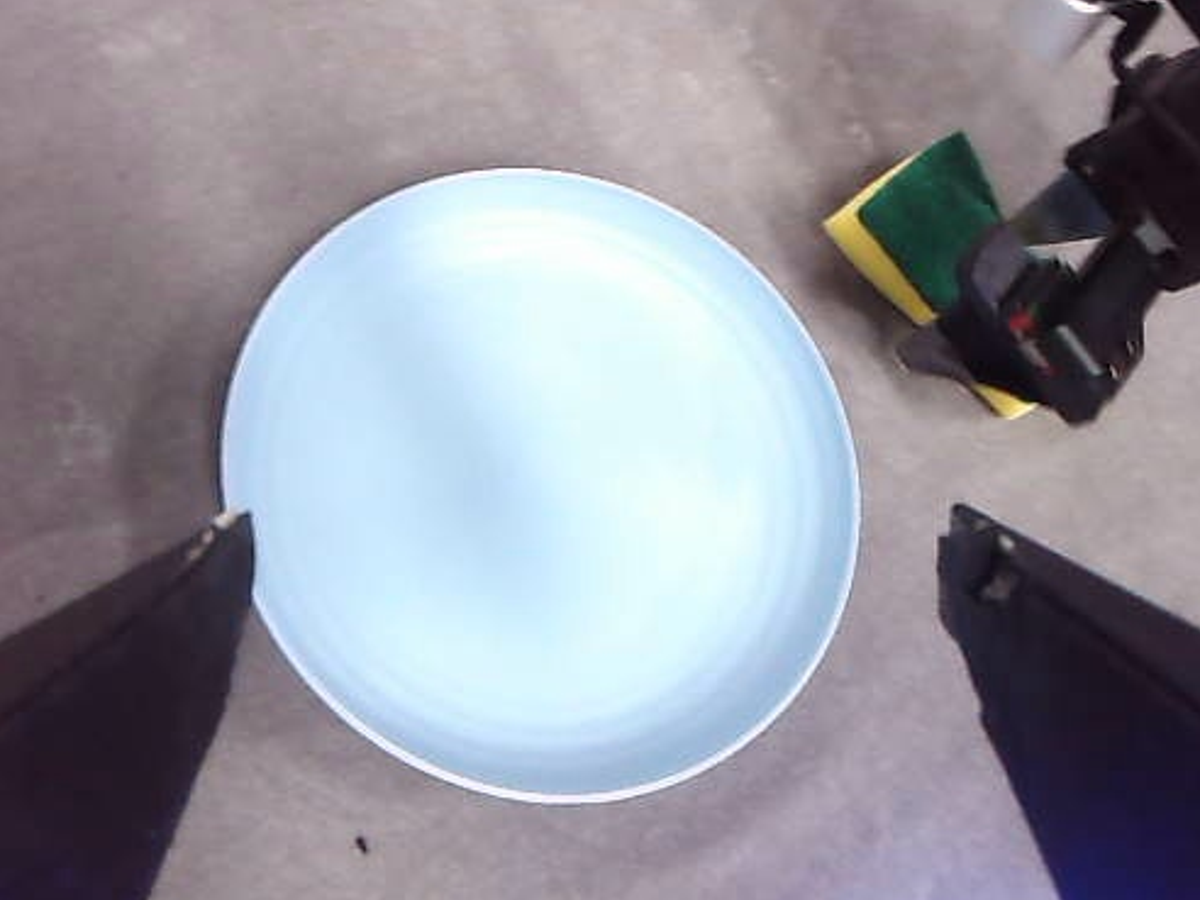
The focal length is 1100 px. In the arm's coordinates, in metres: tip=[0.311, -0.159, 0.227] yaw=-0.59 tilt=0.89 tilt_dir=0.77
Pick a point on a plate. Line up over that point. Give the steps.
Plate: pixel (542, 486)
Going straight down, the gripper lands at: (407, 777)
Gap right in the image ≈ 0.036 m
Gap up in the image ≈ 0.088 m
Image right, in the arm's axes = (cos(yaw), sin(yaw)) = (cos(-0.59), sin(-0.59)) = (0.831, -0.556)
Image up, in the arm's axes = (-sin(yaw), cos(yaw)) = (0.556, 0.831)
Move = gap right × image right + gap up × image up = 0.036 × (0.831, -0.556) + 0.088 × (0.556, 0.831) = (0.079, 0.053) m
New position = tip + move = (0.311, -0.159) + (0.079, 0.053) = (0.390, -0.106) m
Distance to move = √(0.079² + 0.053²) = 0.095 m
Lined up before the move (within 0.02 m)? 0.095 ≥ 0.02, so no
